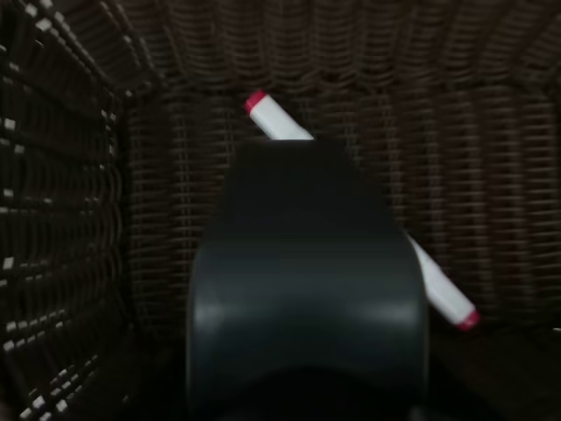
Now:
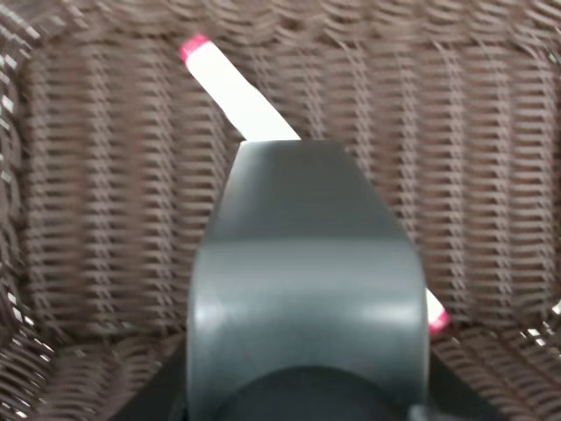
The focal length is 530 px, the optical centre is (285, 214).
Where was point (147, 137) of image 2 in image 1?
[220, 173]
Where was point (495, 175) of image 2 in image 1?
[510, 193]
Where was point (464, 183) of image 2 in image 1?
[484, 200]
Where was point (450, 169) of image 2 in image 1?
[471, 189]
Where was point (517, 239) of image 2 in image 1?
[534, 245]
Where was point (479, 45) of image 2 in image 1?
[485, 85]
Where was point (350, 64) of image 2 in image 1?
[378, 107]
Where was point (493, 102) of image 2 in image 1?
[503, 131]
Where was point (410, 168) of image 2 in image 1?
[436, 190]
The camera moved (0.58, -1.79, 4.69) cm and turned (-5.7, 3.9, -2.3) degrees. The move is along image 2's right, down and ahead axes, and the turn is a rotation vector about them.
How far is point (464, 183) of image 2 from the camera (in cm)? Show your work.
Same point in image 1: (484, 200)
Lens distortion: small
Corrected for the turn = (484, 200) rotated by (5.7, -3.9, 2.3) degrees = (446, 155)
Shift in y = 155 - 183 = -28 px
Pixels from centre = 155 - 214 = -59 px
Depth = (focal length * move down - pixels from centre * move ahead) / shift = (530 * (-1.79) - (-59) * 4.69) / (-28) = (-948.7 - (-276.71)) / (-28) = -671.99 / (-28) = 24.0 cm
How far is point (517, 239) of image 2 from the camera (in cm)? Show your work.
Same point in image 1: (534, 245)
Lens distortion: small
Corrected for the turn = (534, 245) rotated by (5.7, -3.9, 2.3) degrees = (491, 201)
Shift in y = 201 - 239 = -38 px
Pixels from centre = 201 - 214 = -13 px
Depth = (focal length * move down - pixels from centre * move ahead) / shift = (530 * (-1.79) - (-13) * 4.69) / (-38) = (-948.7 - (-60.97)) / (-38) = -887.73 / (-38) = 23.4 cm
